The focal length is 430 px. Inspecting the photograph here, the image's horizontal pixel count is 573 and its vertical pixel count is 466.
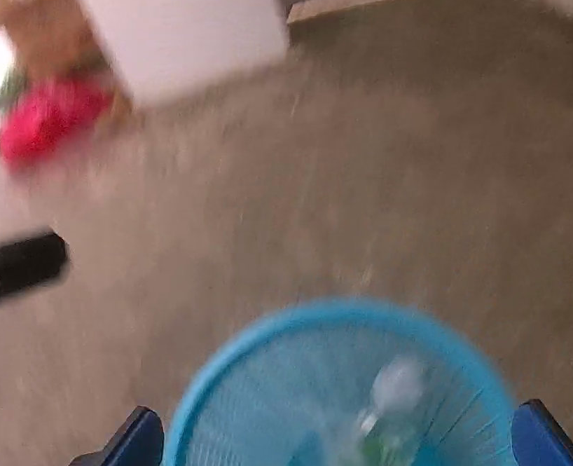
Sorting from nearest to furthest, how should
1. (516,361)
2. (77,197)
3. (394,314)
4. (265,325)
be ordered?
(394,314) < (265,325) < (516,361) < (77,197)

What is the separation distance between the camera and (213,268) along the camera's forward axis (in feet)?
2.122

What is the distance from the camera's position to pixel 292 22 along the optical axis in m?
1.123

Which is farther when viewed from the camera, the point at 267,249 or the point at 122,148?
the point at 122,148

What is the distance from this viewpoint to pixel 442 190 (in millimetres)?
640

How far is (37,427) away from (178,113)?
2.311ft

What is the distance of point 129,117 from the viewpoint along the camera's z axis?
972mm

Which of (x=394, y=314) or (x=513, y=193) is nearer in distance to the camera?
(x=394, y=314)

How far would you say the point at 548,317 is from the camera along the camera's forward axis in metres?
0.475

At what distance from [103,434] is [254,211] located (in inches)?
16.32

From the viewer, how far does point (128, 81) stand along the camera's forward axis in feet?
3.101

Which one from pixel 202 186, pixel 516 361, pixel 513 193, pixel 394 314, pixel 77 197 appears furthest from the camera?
pixel 77 197

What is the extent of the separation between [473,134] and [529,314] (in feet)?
1.174

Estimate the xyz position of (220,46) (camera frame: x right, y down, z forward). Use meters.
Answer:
(-0.161, -0.437, 0.938)

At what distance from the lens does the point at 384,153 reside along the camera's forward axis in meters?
0.716

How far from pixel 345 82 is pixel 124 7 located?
51.5cm

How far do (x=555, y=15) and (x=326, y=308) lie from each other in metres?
1.205

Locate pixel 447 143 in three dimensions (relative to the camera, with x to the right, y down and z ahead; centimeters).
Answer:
(27.5, -16.2, 70.2)

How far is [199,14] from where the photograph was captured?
2.836 ft

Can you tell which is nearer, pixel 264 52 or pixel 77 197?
pixel 77 197

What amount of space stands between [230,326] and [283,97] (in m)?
0.518

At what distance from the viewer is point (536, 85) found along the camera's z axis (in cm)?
76.7

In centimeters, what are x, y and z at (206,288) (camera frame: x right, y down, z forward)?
(-11.8, 8.0, 62.7)
